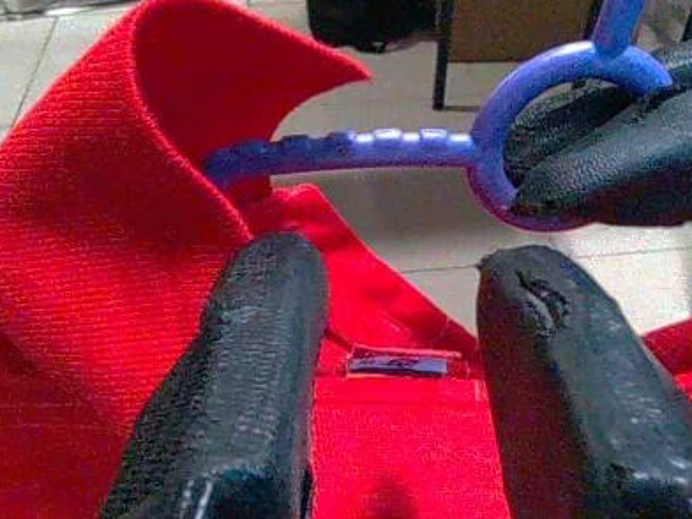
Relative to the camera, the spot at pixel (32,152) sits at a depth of 110 millimetres.
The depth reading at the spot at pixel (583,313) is 74 millimetres.
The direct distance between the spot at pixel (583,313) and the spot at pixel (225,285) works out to 38 millimetres.
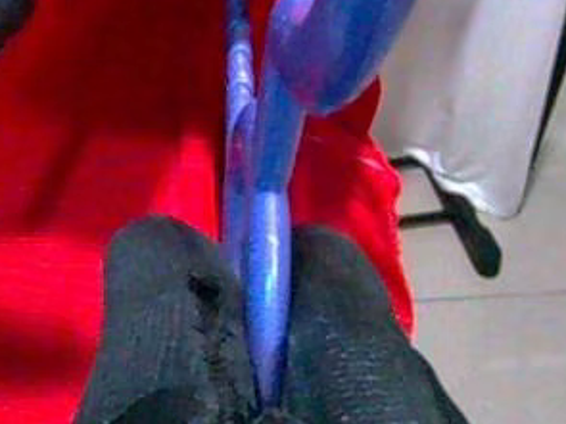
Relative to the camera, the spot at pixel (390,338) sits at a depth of 72 millimetres.
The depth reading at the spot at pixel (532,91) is 1073 millimetres.
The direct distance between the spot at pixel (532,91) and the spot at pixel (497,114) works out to 63 millimetres.
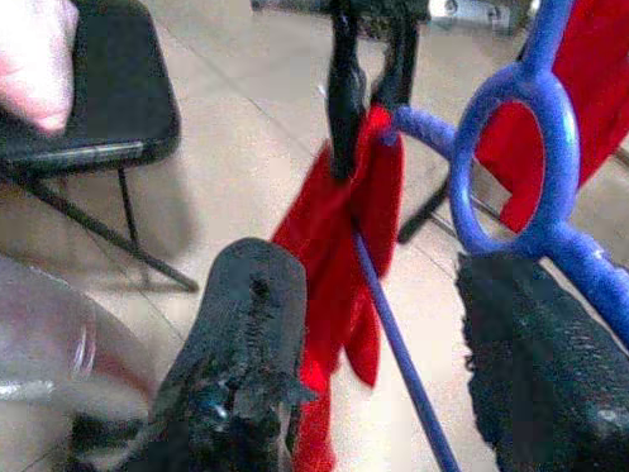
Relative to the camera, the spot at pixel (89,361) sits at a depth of 446 millimetres.
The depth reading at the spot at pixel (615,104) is 820 millimetres.
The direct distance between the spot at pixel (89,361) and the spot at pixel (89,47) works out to 612 millimetres.
